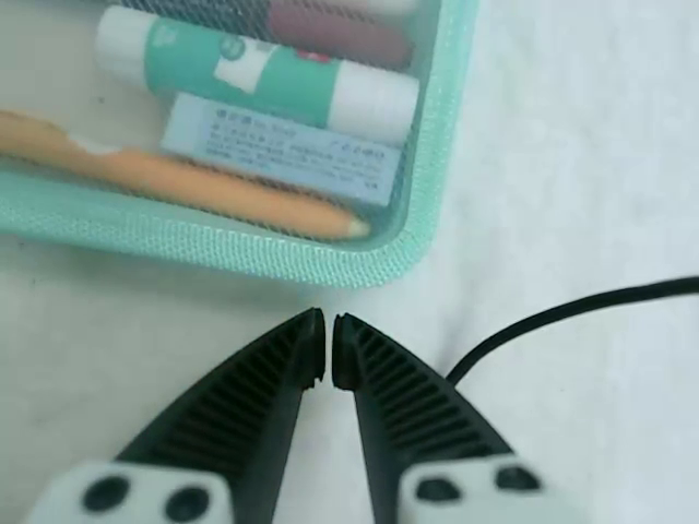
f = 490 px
Query: Could you figure out which of the green-and-white glue stick seen at (257, 74) and the surface at (577, 23) is farther away?
Result: the surface at (577, 23)
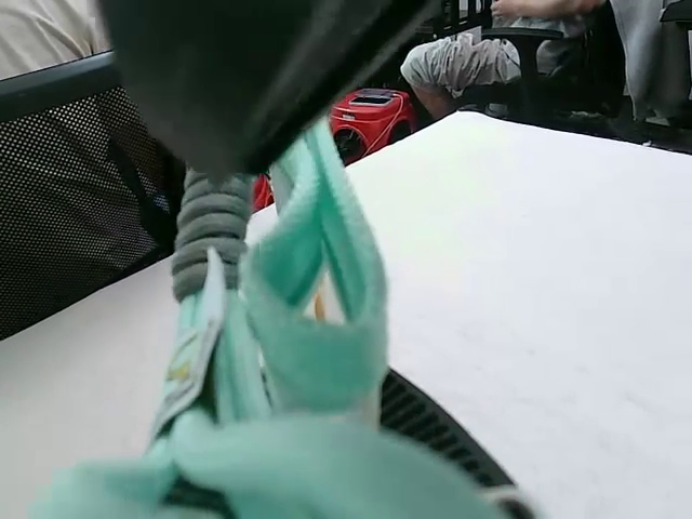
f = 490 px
Query: Could you figure out which of the surface at (585, 478) and the surface at (220, 204) is farther away?
Result: the surface at (585, 478)
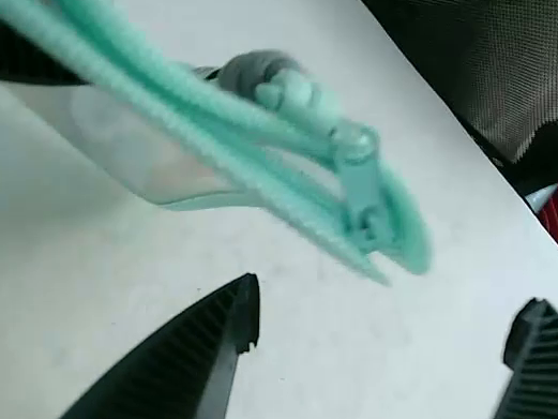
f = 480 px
Query: Could you figure out which of the surface at (492, 228) and the surface at (431, 270) is farther away?
Result: the surface at (492, 228)
